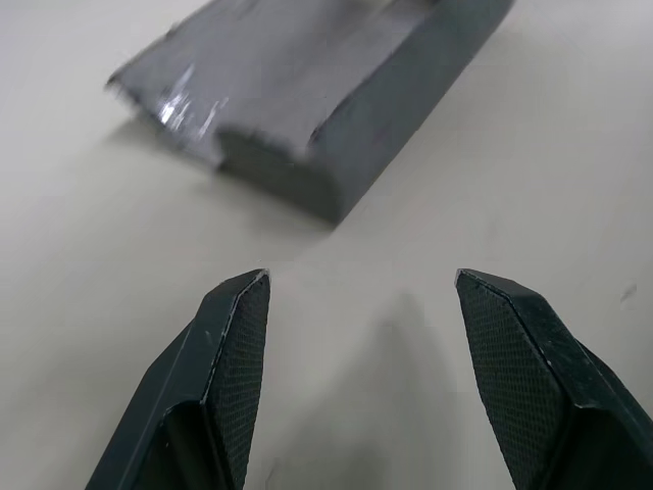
When the spot at (534, 322) and the spot at (367, 474) are compared by distance to the camera, the closer is the spot at (534, 322).
The distance from the camera to the spot at (553, 428) comes out to 0.061 m.
Judging by eye, the spot at (248, 23) is 0.190 m from the camera.
The spot at (239, 475) has a depth from the camera of 0.067 m.
The camera sees the spot at (424, 47) at a depth of 0.148 m.
Judging by eye, the spot at (270, 158) is 0.137 m from the camera.
